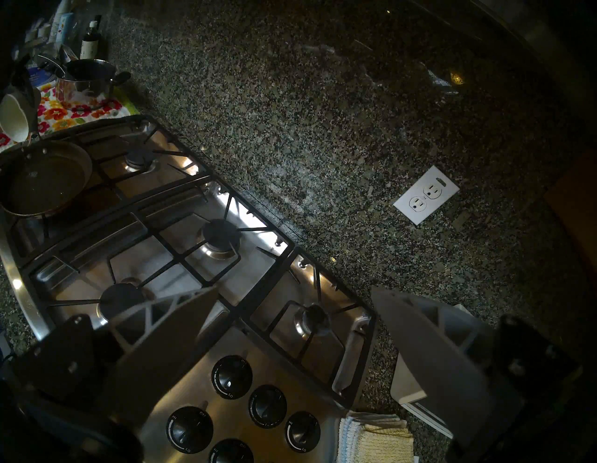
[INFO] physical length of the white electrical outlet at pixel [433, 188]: 4.3 in
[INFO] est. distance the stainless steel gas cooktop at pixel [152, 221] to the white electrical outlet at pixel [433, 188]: 22.1 in
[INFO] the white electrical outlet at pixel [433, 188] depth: 16.6 in
